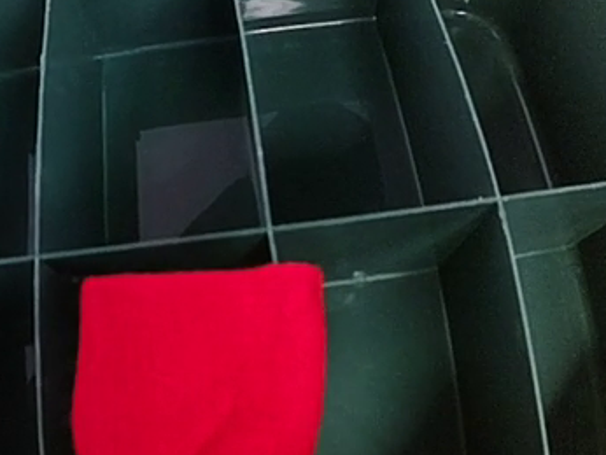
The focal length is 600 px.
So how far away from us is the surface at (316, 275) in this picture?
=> about 0.09m
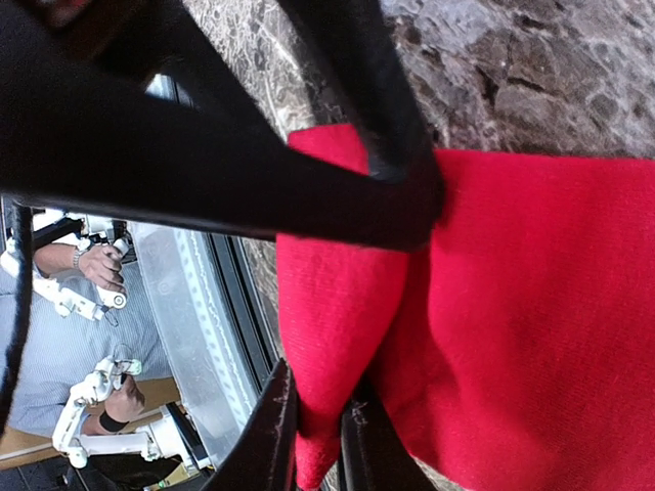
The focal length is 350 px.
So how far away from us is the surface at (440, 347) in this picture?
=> about 0.07m
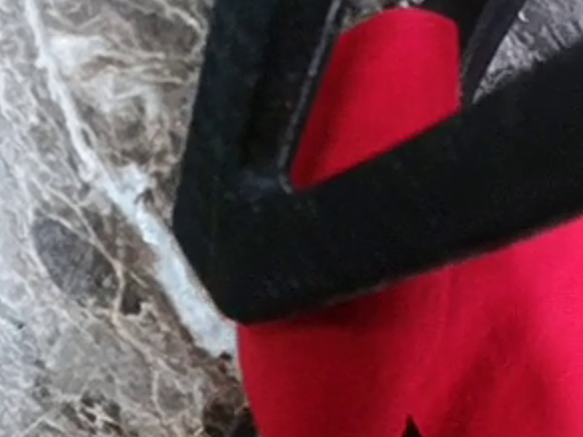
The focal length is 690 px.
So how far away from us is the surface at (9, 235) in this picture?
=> about 0.09m
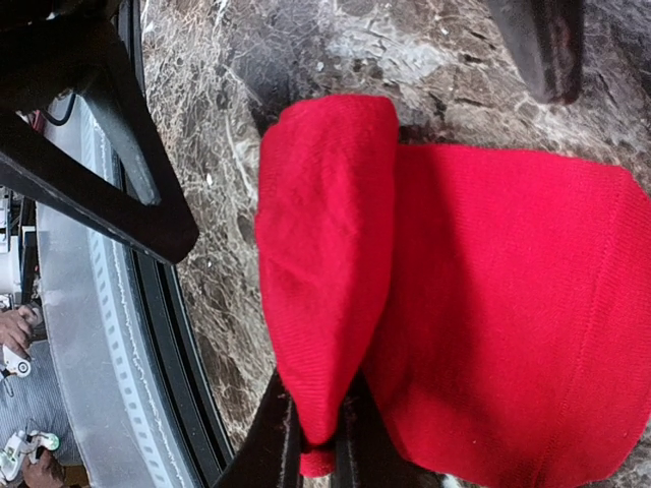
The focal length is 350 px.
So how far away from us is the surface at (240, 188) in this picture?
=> about 0.12m
